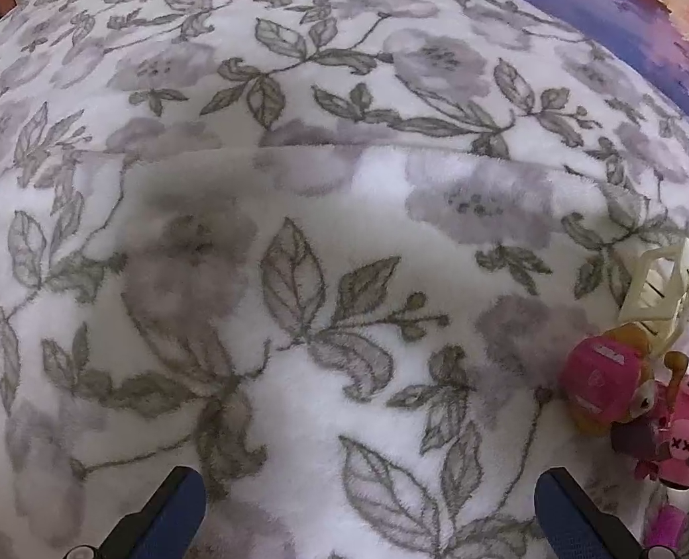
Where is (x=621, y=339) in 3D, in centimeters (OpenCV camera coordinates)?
(11.1, 1.9, 13.5)

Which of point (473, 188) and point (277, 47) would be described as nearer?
point (473, 188)

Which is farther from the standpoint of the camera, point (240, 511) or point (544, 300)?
point (544, 300)

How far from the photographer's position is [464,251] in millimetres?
176

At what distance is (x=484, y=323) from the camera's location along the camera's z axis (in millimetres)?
164

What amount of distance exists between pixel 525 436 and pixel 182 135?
0.712 feet

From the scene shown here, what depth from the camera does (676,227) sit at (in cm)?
17.9

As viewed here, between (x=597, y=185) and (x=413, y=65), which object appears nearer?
(x=597, y=185)

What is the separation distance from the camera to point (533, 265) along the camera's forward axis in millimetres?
176

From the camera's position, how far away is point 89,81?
0.700ft

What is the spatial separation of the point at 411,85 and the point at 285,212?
111 millimetres

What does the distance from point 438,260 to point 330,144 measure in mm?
78

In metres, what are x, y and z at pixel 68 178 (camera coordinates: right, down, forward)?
(-0.144, -0.060, 0.175)

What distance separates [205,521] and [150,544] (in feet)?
0.225

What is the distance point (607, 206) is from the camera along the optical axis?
18.2 centimetres

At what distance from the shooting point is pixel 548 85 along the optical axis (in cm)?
22.8

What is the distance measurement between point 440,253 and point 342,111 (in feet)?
0.306

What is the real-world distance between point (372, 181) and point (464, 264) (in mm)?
54

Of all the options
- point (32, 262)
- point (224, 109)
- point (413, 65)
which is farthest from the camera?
point (413, 65)

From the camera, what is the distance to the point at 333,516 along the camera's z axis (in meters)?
0.133

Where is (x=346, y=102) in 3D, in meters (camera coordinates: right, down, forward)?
(0.000, -0.096, 0.205)

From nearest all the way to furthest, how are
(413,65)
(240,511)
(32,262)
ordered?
(240,511) → (32,262) → (413,65)

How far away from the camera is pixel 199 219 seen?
17.3 cm
